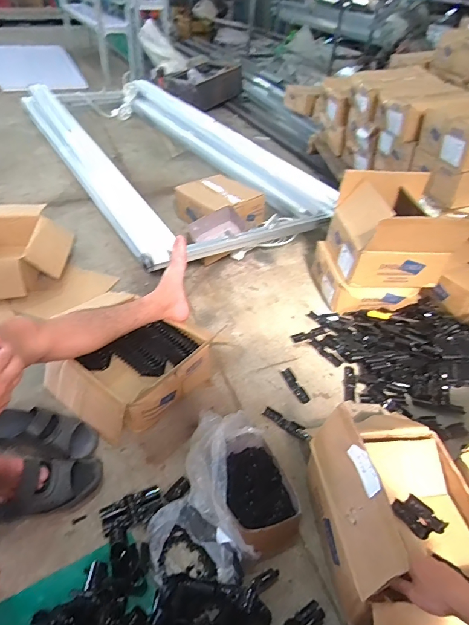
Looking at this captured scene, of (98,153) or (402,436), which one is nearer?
(402,436)

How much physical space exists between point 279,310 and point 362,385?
39.5 cm

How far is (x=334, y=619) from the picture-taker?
0.70 m

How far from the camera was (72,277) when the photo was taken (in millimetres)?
1420

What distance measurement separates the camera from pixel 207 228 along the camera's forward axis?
159.1cm

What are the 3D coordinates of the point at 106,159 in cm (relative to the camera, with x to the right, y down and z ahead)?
(-57.3, -67.6, 183.2)

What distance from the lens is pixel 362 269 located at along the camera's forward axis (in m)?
1.25

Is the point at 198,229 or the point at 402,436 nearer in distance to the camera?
the point at 402,436

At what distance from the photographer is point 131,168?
218.7 centimetres

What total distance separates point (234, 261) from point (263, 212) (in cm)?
37.2

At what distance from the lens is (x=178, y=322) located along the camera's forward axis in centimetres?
115.2

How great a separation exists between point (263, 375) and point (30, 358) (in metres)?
0.62

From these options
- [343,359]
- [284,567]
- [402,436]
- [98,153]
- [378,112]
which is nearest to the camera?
[284,567]

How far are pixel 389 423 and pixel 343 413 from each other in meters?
0.26

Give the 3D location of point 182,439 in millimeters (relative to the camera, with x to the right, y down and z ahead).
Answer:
(-131, 317, 988)

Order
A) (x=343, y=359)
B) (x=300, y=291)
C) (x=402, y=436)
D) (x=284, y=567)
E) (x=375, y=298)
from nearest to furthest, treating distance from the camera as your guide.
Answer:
(x=284, y=567)
(x=402, y=436)
(x=343, y=359)
(x=375, y=298)
(x=300, y=291)

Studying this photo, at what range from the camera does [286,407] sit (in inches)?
42.18

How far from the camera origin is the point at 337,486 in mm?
734

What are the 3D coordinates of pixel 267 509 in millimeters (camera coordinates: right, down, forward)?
(69, 416, 828)

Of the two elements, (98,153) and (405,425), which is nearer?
(405,425)

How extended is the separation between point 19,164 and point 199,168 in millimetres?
1014

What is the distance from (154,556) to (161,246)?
91.3 centimetres

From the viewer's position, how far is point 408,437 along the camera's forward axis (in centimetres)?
87.5
